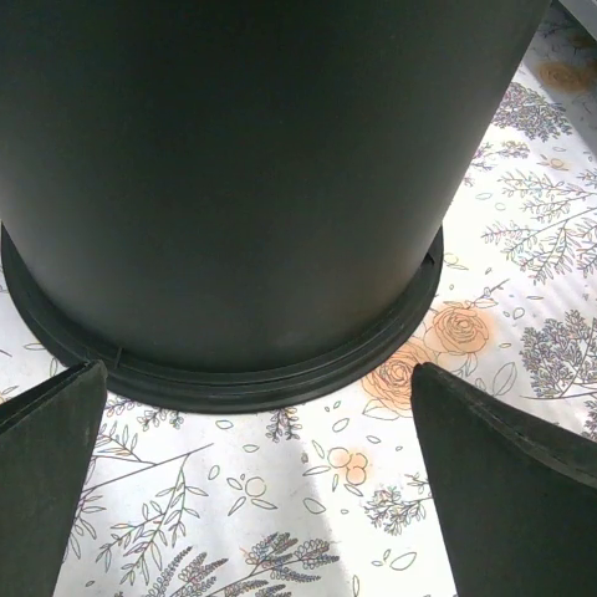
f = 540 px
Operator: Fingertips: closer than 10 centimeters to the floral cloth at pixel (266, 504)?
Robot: yes
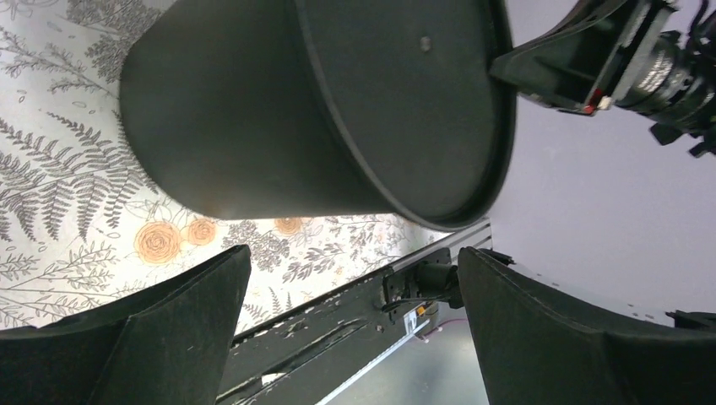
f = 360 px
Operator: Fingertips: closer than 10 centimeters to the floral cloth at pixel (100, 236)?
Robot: no
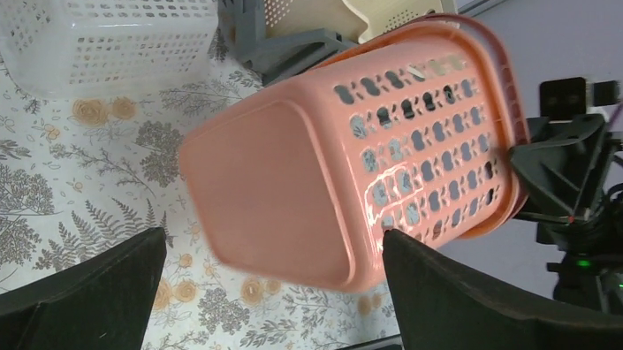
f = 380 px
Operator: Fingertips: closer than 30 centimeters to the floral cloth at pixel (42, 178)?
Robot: no
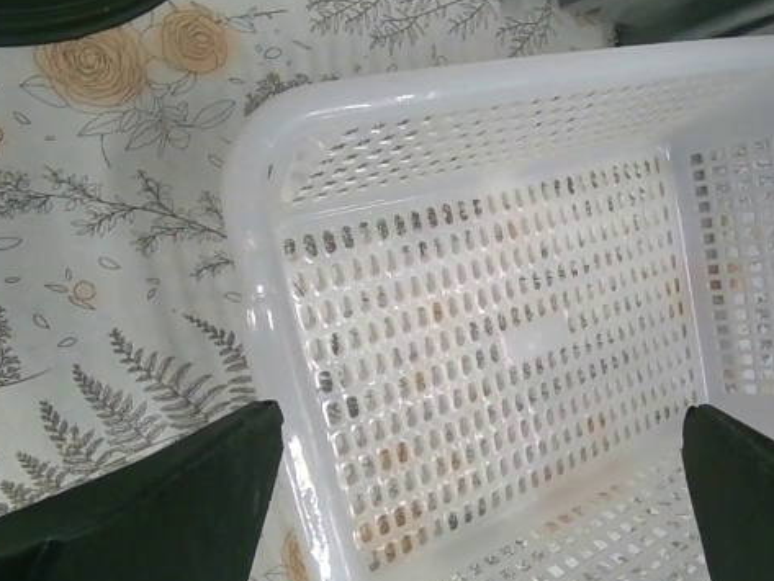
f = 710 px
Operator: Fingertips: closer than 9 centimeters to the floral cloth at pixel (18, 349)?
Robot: no
